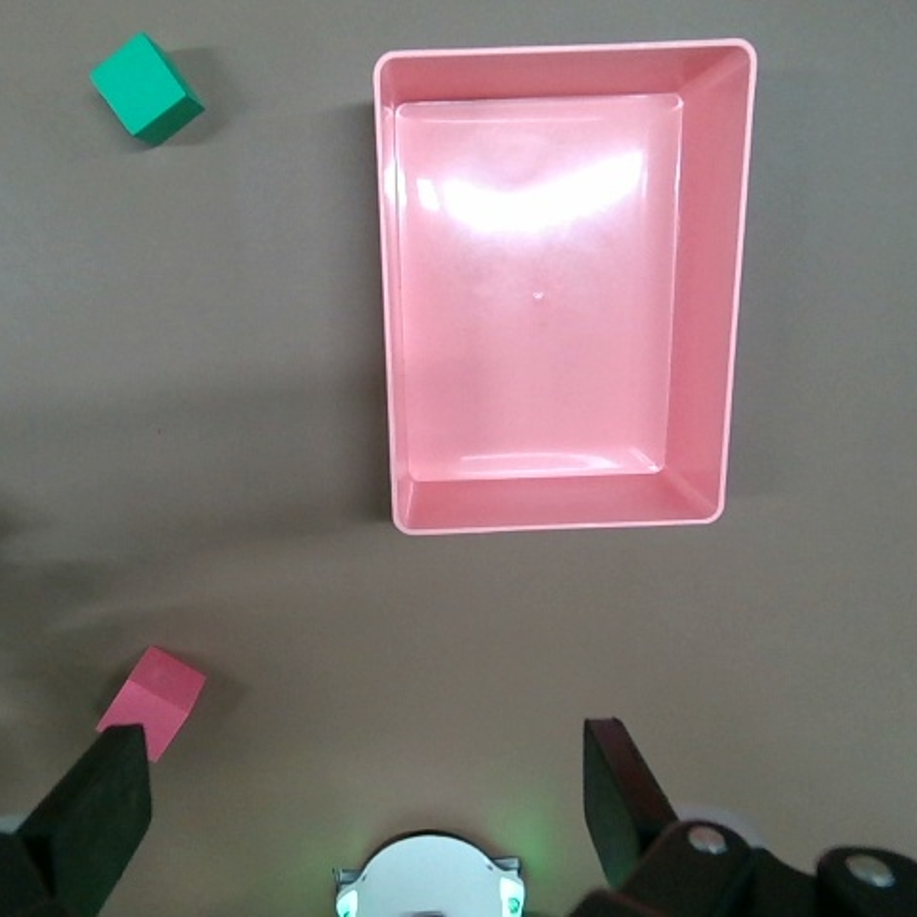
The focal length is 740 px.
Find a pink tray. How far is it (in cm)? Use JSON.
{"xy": [566, 182], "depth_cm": 56.4}
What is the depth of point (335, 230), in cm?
57.7
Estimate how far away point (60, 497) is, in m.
0.64
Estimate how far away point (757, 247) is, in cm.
57.9
